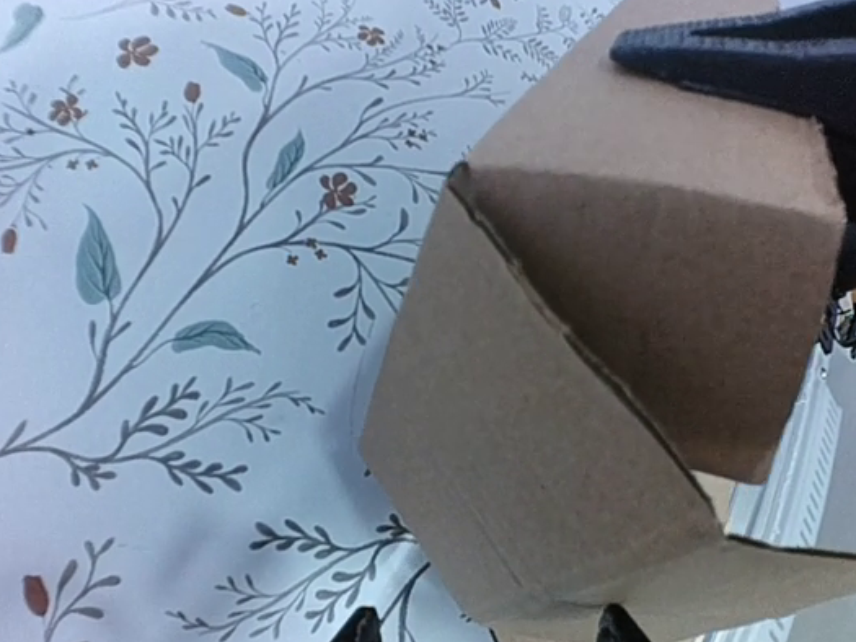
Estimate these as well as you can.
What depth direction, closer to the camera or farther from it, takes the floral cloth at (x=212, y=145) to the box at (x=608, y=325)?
closer
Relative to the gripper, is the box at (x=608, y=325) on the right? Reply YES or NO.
YES
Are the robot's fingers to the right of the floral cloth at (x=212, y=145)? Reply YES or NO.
YES
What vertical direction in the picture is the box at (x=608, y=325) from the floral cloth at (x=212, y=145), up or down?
down
